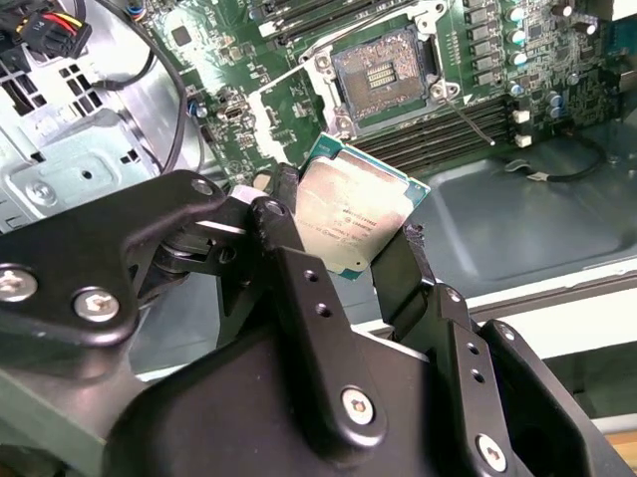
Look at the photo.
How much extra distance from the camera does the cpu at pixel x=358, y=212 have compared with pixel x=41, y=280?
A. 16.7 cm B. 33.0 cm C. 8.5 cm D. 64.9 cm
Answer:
C. 8.5 cm
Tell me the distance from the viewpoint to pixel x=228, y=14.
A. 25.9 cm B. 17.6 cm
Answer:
A. 25.9 cm
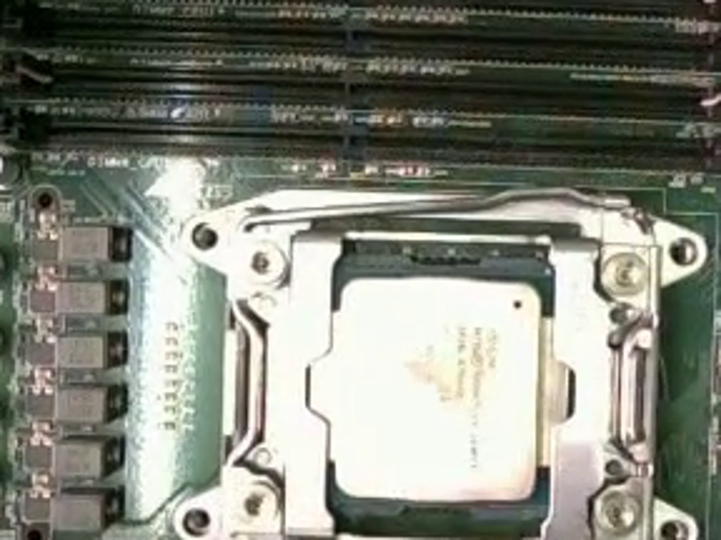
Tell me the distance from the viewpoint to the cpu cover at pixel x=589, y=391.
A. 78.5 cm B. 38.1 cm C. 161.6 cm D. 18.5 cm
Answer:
D. 18.5 cm
